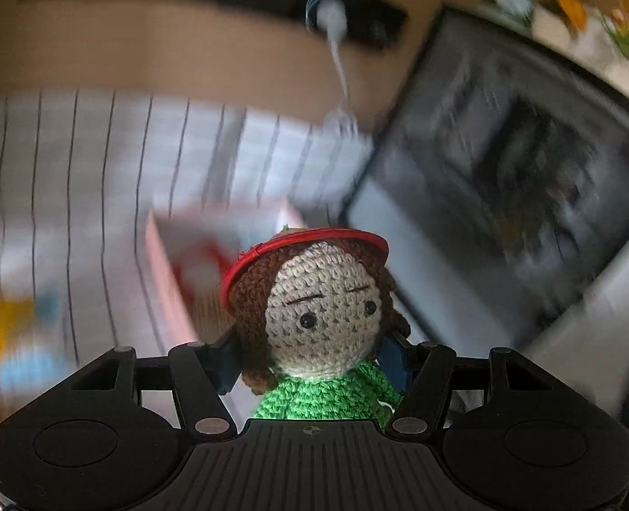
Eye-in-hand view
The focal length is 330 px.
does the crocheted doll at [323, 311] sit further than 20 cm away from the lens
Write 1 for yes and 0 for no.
0
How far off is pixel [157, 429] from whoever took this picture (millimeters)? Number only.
57
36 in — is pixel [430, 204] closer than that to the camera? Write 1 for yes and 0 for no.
1
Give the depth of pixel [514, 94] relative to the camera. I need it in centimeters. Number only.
30.5
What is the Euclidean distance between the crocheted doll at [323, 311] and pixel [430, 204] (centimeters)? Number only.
35.8
